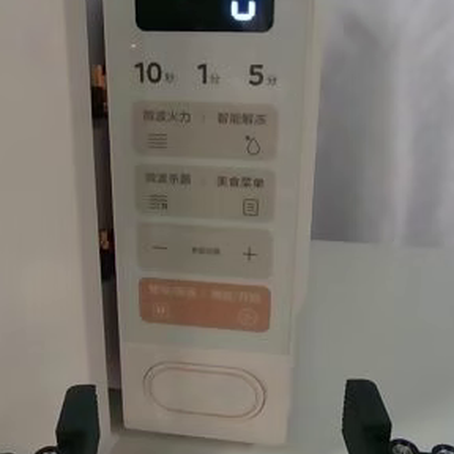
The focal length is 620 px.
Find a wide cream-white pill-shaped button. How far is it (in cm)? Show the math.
Location: (183, 388)
Edges: (144, 384), (264, 396)
Apparent size = sqrt((264 - 144)^2 + (396 - 384)^2) = 121 px
Physical size ≈ 5.7 cm
Depth = focal length * physical size / apparent size = 620 * 5.7 / 121 = 29.2 cm
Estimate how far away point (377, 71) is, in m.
0.581
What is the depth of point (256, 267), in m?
0.265
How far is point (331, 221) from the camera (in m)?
0.635
